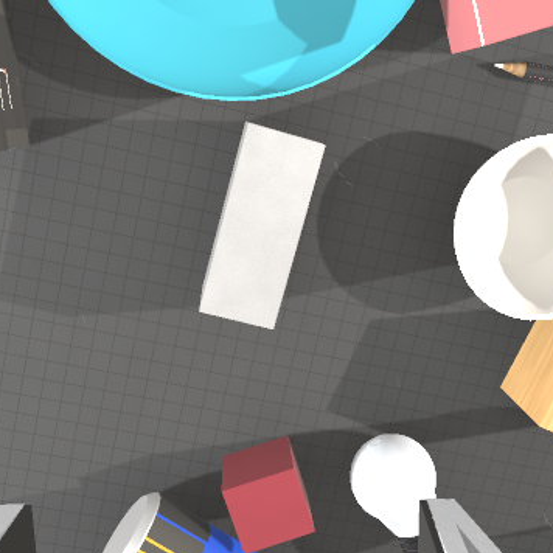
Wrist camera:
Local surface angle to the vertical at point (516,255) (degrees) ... 90 degrees
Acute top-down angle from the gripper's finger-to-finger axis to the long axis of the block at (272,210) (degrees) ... 74 degrees
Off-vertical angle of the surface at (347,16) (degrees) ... 68 degrees
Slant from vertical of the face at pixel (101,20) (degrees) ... 61 degrees
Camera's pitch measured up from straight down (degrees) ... 13 degrees
